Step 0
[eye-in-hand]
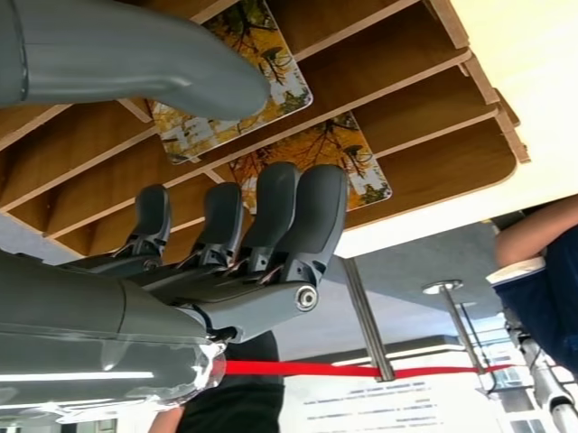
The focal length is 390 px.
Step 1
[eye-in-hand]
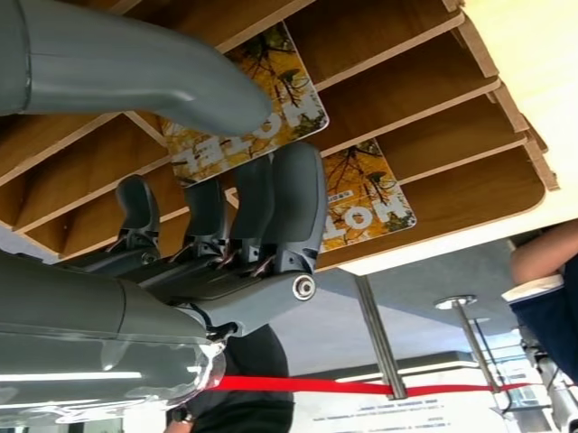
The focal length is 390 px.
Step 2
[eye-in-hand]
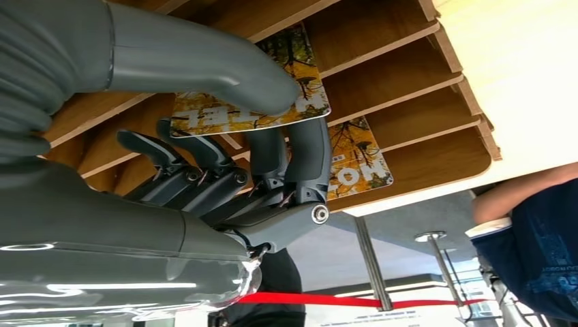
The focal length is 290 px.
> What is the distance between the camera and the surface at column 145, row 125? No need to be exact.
roughly 17 centimetres
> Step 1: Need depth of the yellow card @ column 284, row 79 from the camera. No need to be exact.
roughly 12 centimetres
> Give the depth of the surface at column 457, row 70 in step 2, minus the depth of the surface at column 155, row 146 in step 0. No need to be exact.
-5 centimetres
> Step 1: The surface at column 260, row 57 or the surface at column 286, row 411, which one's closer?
the surface at column 260, row 57
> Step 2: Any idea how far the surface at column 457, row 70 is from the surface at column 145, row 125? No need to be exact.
roughly 16 centimetres
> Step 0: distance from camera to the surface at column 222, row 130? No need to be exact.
roughly 13 centimetres
